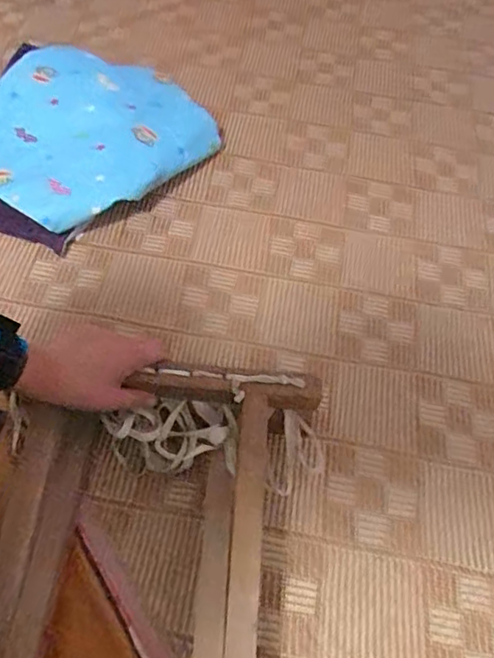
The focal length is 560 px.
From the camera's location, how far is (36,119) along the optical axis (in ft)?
2.73

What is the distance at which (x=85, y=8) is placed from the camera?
106.6 centimetres

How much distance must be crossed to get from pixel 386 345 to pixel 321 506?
230mm

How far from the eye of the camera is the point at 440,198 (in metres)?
0.86

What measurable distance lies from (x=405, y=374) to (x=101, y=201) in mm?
454

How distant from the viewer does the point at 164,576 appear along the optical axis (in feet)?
1.84

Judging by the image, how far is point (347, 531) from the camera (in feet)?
1.95

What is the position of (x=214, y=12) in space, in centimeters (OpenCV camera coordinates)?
(-6.6, -64.4, 112.8)

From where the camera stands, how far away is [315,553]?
0.58m

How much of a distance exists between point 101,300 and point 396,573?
0.46 metres

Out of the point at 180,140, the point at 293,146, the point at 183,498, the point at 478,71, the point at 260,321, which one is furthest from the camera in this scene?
the point at 478,71

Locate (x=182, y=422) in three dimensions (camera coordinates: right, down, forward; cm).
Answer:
(-7.0, 10.0, 60.3)

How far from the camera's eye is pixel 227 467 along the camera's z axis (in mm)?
564

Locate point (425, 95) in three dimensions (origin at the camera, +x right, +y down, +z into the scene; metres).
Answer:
(0.319, -0.419, 1.005)

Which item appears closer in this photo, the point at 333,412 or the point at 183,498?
the point at 183,498

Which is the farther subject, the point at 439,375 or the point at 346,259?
the point at 346,259

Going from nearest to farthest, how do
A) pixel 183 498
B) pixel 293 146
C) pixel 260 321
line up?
1. pixel 183 498
2. pixel 260 321
3. pixel 293 146

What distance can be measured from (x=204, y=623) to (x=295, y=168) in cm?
65.7

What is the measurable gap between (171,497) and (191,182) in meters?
0.46

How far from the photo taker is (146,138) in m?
0.80

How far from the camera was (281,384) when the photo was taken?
0.58 metres

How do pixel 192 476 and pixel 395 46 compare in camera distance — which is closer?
pixel 192 476

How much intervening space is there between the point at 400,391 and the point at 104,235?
0.44 metres
